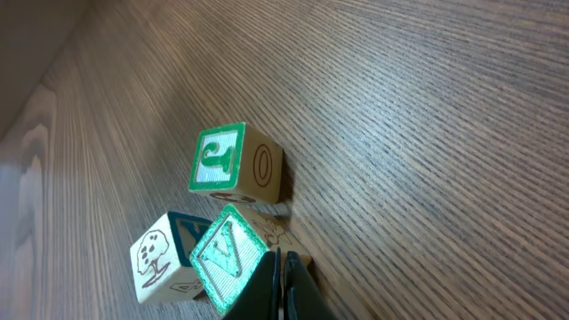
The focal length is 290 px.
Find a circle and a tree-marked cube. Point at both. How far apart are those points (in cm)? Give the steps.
Circle: at (263, 158), depth ~ 12.9 cm
Tree-marked cube: at (237, 158), depth ~ 11.8 cm
Difference across the image ~ 1.0 cm
Depth difference = 12.9 - 11.8 = 1.1 cm
Distance = sqrt(difference across the image**2 + depth difference**2) = sqrt(1.0**2 + 1.1**2) = 1.5 cm
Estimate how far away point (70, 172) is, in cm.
29.0
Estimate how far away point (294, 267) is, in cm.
7.9
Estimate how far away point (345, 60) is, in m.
0.14
